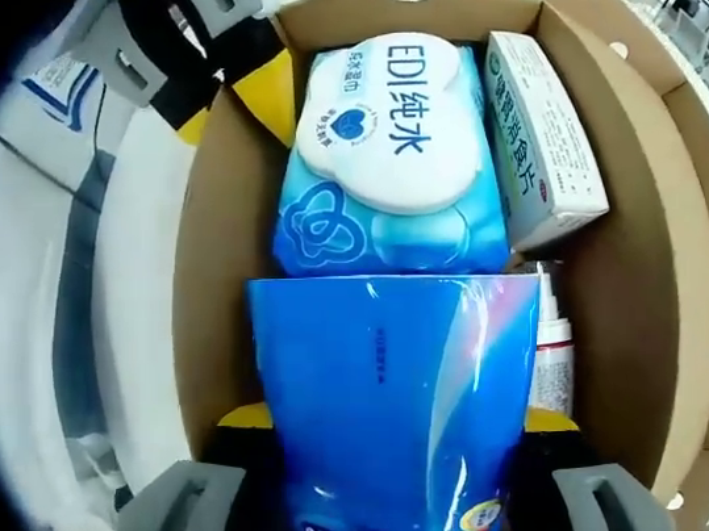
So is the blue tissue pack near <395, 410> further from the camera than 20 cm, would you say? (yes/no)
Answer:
No
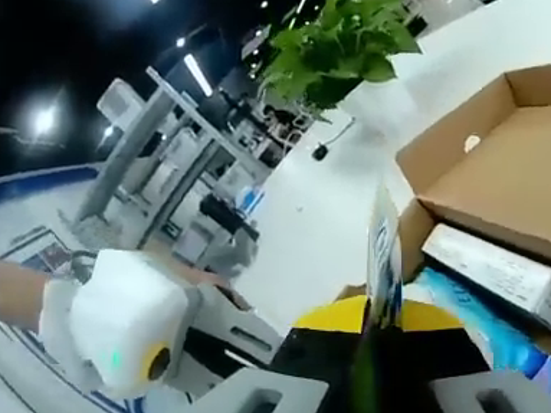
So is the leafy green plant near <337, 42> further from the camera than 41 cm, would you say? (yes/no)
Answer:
Yes
